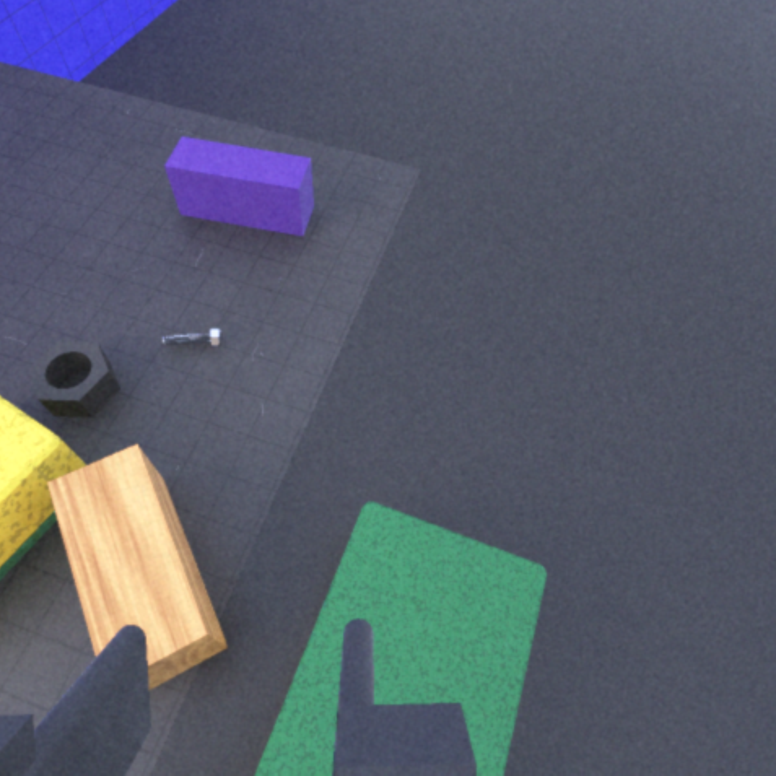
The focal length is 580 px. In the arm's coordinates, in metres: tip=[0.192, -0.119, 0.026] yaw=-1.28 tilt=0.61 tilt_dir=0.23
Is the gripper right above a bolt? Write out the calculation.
Bolt: at (196, 339)
Going straight down, the gripper lands at: (291, 696)
Offset right in the picture: about -0.058 m
Offset up in the picture: about 0.163 m
Picture right, in the arm's axes = (cos(yaw), sin(yaw)) = (cos(-1.28), sin(-1.28)) = (0.287, -0.958)
Picture up, in the arm's axes = (-sin(yaw), cos(yaw)) = (0.958, 0.287)
Move = offset right * picture right + offset up * picture up = -0.058 * (0.287, -0.958) + 0.163 * (0.958, 0.287) = (0.140, 0.102) m
Target = tip + move = (0.192, -0.119) + (0.140, 0.102) = (0.332, -0.017) m
Length of the move = sqrt(0.140^2 + 0.102^2) = 0.173 m
Lined up (within 0.02 m)? 0.173 >= 0.02, so no
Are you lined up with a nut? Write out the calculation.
Nut: at (67, 366)
Going straight down, the gripper lands at: (291, 696)
Offset right in the picture: about -0.117 m
Offset up in the picture: about 0.146 m
Picture right, in the arm's axes = (cos(yaw), sin(yaw)) = (cos(-1.28), sin(-1.28)) = (0.287, -0.958)
Picture up, in the arm's axes = (-sin(yaw), cos(yaw)) = (0.958, 0.287)
Move = offset right * picture right + offset up * picture up = -0.117 * (0.287, -0.958) + 0.146 * (0.958, 0.287) = (0.106, 0.154) m
Target = tip + move = (0.192, -0.119) + (0.106, 0.154) = (0.298, 0.035) m
Length of the move = sqrt(0.106^2 + 0.154^2) = 0.187 m
Lined up (within 0.02 m)? 0.187 >= 0.02, so no
